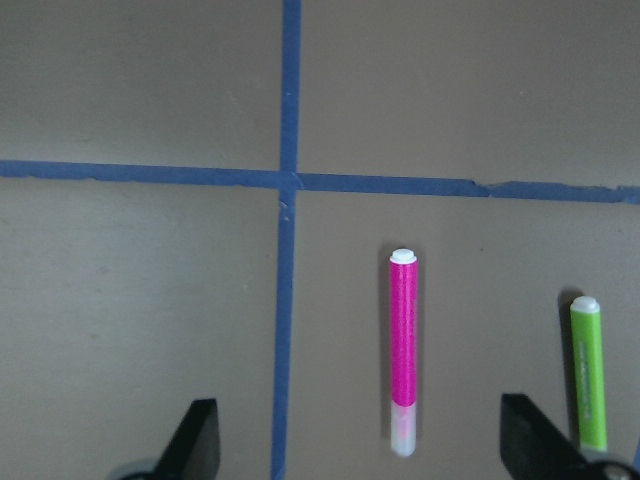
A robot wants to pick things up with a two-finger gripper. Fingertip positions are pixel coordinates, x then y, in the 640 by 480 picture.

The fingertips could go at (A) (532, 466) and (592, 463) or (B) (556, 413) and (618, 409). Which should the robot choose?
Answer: B

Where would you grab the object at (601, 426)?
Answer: [[555, 383], [615, 374]]

